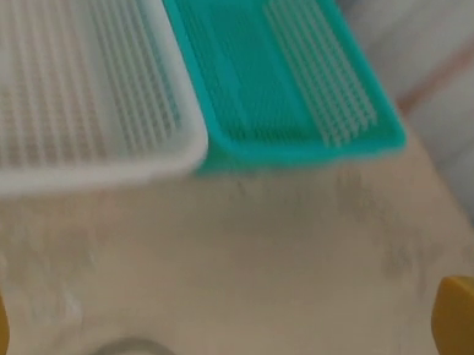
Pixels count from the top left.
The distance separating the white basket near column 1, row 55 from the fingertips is 43.4 cm.
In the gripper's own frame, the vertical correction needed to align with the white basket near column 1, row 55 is 6.9 cm down.
